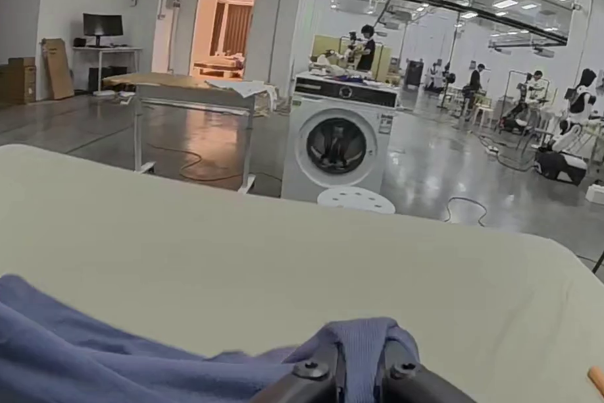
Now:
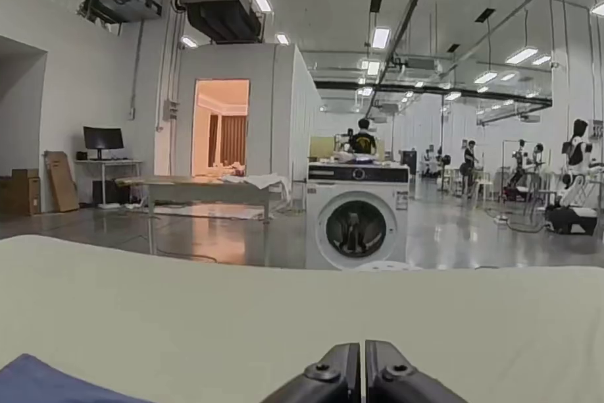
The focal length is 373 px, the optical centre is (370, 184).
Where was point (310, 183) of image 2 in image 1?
[297, 95]
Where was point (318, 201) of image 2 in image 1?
[302, 115]
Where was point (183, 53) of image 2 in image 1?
out of view
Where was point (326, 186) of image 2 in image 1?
[312, 100]
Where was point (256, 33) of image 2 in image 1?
out of view
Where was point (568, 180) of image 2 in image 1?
[565, 126]
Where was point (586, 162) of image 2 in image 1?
[587, 113]
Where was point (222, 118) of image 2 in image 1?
[229, 6]
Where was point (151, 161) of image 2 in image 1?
[150, 49]
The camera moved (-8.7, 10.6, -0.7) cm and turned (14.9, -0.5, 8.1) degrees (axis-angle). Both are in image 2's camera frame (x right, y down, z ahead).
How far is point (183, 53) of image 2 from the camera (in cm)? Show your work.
In image 1: out of view, so can't triangulate
Depth ≈ 657.1 cm
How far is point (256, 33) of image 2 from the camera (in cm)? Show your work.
In image 1: out of view, so can't triangulate
Depth ≈ 666.6 cm
